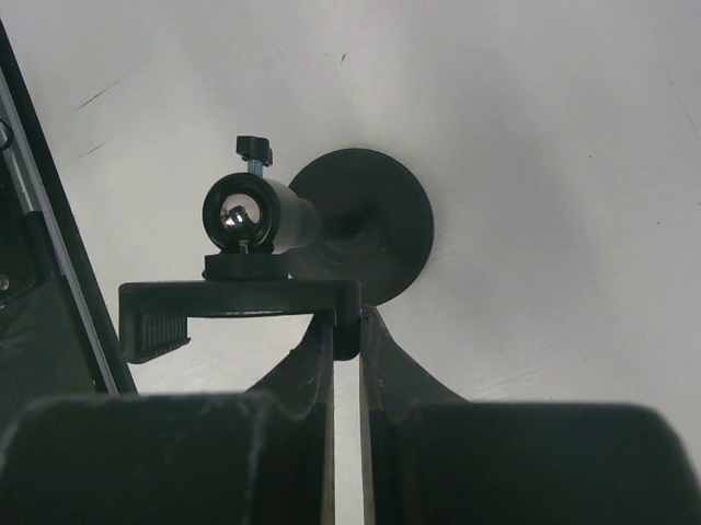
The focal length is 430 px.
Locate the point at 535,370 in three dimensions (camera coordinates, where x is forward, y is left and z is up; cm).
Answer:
(27.9, -12.0, -6.7)

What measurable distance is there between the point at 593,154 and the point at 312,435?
28.5 centimetres

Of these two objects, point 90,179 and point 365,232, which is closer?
point 365,232

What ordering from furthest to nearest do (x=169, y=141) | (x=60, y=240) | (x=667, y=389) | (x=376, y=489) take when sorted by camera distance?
(x=60, y=240), (x=169, y=141), (x=667, y=389), (x=376, y=489)

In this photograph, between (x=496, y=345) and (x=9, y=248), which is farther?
(x=9, y=248)

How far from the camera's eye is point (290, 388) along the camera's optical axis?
82mm

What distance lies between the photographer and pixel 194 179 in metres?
0.342

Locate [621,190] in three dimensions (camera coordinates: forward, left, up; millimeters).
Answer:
(267, -170, 49)

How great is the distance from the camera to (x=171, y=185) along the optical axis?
347 millimetres

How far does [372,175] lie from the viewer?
0.293 metres

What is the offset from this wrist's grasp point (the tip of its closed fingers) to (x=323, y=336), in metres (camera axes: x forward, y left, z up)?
(-0.033, 0.006, -0.001)

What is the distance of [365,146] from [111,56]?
0.792 feet

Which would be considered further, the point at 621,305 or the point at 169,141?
the point at 169,141

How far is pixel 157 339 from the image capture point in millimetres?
135

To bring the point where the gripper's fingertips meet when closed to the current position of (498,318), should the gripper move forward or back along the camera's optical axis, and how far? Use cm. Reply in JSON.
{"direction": "forward", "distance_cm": 13.5}

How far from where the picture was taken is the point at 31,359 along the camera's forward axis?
1.251 ft

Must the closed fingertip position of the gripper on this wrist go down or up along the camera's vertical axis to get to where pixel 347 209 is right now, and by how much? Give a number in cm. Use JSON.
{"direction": "up", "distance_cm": 5.8}

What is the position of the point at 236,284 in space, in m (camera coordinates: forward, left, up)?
(0.126, 0.034, -0.005)

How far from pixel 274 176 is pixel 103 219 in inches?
6.40

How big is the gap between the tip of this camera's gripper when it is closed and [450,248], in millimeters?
162

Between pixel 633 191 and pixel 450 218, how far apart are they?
0.372 ft

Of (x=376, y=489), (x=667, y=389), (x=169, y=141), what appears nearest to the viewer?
(x=376, y=489)

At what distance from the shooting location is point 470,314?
289mm

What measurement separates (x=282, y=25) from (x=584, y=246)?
0.883 ft

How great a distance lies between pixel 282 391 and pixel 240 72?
314mm

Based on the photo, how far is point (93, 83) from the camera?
1.203ft

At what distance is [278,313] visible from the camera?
5.01 inches
